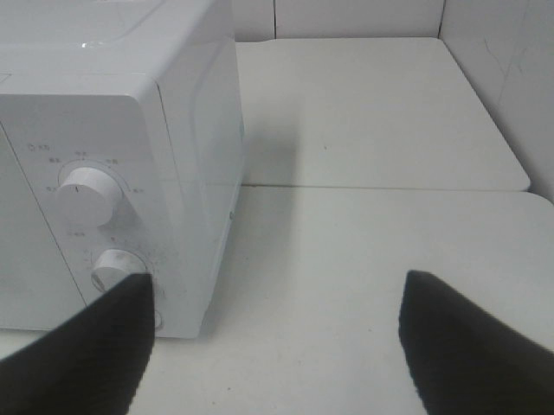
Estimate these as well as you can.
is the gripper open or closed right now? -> It looks open, with a wide gap between the fingers.
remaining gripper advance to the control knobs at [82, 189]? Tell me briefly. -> It's 15.8 centimeters.
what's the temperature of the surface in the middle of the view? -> Can't tell from a photo.
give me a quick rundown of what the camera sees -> A boxy white unit with round knobs and small markings on its front stands on the left. The rest is mostly plain white or pale grey panels and surfaces, with thin dark seams between them. Two dark, blurry shapes, likely the gripper's fingers, show at the bottom corners.
